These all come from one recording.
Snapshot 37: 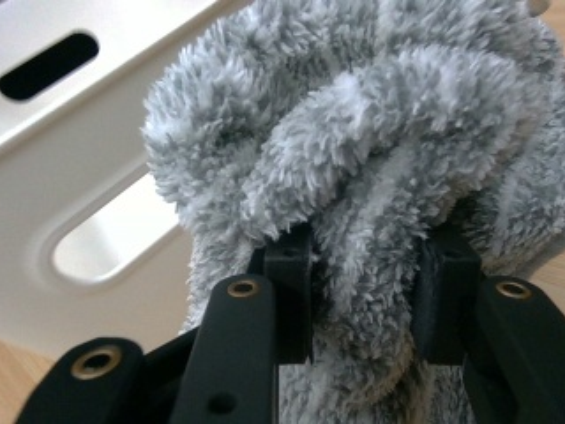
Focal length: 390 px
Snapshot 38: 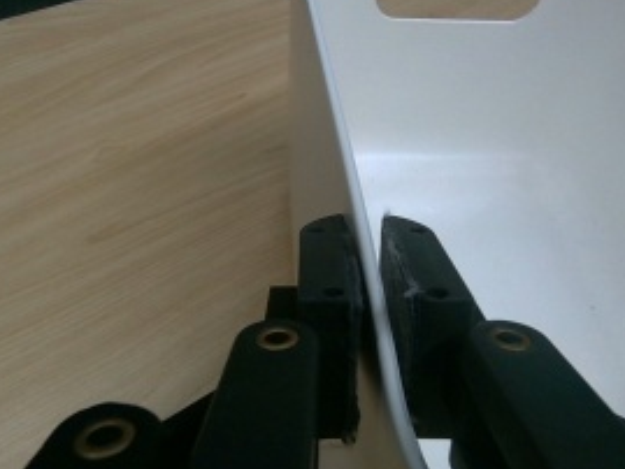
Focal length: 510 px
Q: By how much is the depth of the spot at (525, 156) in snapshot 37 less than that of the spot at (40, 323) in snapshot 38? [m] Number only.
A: 0.149
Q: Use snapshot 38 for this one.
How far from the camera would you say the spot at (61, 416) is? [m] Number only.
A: 0.206
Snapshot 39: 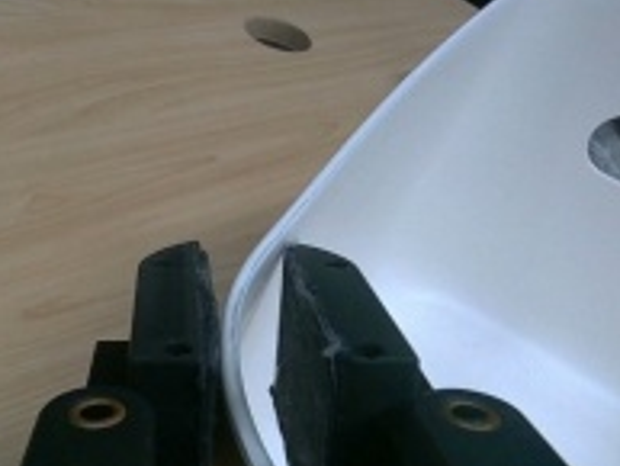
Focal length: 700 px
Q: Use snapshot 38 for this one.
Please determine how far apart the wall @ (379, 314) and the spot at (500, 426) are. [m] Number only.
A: 0.029
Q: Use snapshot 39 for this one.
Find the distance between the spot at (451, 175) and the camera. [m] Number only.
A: 0.286
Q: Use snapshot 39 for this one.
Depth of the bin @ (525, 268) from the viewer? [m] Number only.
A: 0.299
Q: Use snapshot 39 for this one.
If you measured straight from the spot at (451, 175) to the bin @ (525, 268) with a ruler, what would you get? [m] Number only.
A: 0.050
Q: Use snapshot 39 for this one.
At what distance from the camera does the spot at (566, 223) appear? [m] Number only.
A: 0.294
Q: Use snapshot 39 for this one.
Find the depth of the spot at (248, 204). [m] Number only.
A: 0.354
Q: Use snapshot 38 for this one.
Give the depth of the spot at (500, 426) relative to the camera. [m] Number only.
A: 0.060
